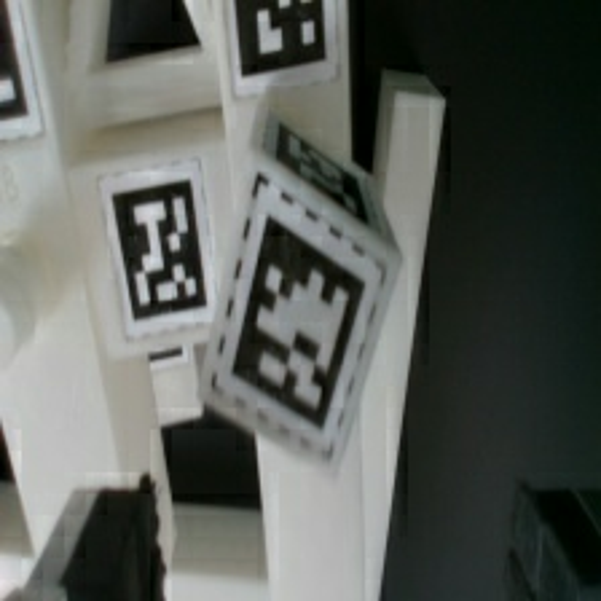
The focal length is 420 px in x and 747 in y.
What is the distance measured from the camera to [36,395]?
0.118 metres

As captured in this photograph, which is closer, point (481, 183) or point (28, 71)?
point (28, 71)

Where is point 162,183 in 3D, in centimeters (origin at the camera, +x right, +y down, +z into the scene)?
(-3.6, -1.6, 10.6)

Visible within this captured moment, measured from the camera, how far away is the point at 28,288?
0.334 ft

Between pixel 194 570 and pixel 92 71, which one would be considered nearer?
pixel 92 71

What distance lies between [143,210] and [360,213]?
5.8 centimetres

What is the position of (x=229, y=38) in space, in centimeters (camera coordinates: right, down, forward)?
(-1.8, -3.4, 9.9)

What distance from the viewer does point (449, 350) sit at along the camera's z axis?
23.2 cm

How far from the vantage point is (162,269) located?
0.367 ft

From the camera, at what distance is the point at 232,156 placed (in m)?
0.105

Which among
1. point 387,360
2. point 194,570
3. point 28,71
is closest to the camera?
point 28,71

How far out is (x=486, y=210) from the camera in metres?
0.214

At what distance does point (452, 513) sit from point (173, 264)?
0.674ft

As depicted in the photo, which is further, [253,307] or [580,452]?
[580,452]

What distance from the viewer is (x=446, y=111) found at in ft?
0.663

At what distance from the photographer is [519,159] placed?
0.686 feet

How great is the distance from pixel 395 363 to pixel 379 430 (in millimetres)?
22

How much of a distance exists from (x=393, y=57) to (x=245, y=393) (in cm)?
14.2

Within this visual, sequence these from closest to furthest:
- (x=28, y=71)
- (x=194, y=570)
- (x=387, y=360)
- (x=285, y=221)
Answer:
(x=285, y=221) → (x=28, y=71) → (x=387, y=360) → (x=194, y=570)

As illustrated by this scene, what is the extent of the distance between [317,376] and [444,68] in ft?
0.479

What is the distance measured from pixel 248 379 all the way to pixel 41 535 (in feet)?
0.293

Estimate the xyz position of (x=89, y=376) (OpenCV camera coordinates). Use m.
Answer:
(-0.059, 0.013, 0.117)

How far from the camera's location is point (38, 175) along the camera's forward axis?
105 mm
